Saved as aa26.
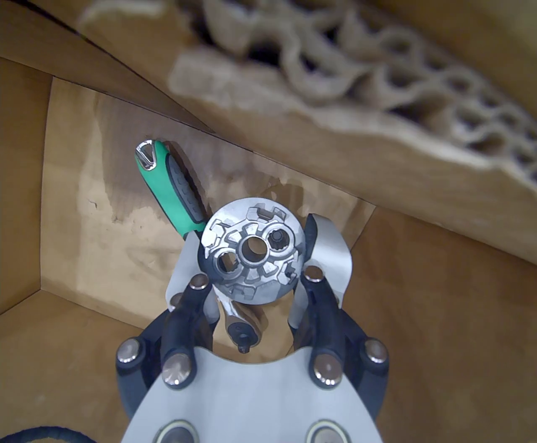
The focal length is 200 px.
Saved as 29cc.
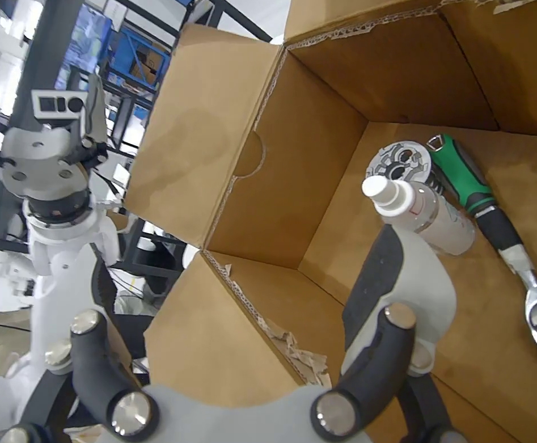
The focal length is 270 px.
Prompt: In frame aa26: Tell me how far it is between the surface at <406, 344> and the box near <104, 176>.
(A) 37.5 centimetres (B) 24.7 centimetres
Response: B

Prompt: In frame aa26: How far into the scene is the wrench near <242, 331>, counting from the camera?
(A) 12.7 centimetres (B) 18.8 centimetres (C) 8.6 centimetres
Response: B

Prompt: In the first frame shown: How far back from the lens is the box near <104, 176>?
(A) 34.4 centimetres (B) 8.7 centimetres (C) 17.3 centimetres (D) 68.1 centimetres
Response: C

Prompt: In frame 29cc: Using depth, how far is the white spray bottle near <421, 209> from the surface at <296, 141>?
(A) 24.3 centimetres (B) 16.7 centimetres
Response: B

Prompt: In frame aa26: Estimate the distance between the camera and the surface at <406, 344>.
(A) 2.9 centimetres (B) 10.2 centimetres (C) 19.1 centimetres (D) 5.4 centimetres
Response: B

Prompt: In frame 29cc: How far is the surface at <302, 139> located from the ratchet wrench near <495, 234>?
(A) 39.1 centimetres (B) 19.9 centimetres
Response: B

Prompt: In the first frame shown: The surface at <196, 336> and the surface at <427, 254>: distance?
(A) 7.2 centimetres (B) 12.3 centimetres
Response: B

